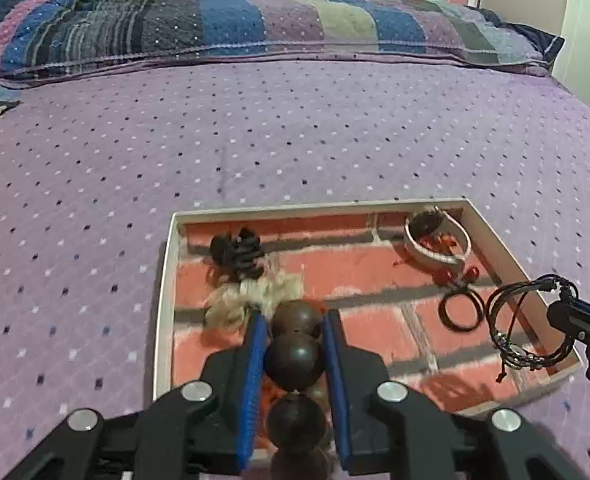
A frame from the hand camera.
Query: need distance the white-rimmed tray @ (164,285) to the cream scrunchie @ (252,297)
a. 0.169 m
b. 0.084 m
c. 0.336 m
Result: b
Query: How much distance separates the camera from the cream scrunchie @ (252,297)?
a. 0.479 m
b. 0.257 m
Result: b
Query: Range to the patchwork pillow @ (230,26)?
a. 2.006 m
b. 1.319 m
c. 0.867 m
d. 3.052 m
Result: c
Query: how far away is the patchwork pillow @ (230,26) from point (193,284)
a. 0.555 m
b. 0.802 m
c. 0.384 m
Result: b
